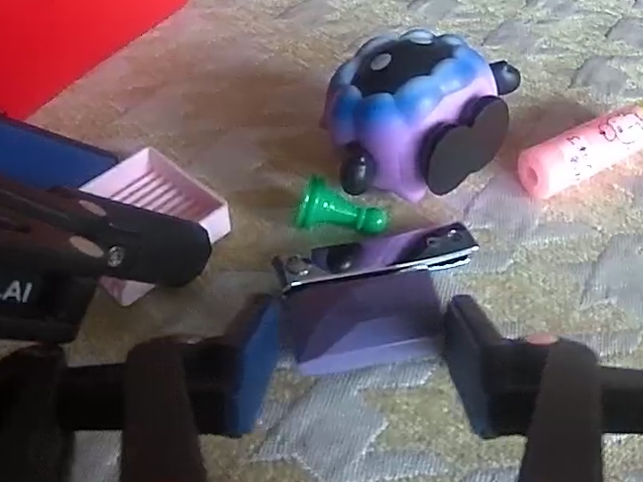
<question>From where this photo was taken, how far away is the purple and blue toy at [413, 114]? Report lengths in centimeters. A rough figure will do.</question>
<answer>approx. 18 cm</answer>
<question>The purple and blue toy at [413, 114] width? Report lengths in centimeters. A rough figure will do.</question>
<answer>approx. 5 cm</answer>
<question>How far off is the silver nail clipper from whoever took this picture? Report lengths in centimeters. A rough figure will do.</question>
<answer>approx. 19 cm</answer>
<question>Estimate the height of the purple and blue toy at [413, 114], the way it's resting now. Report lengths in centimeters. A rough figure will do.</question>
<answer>approx. 5 cm</answer>
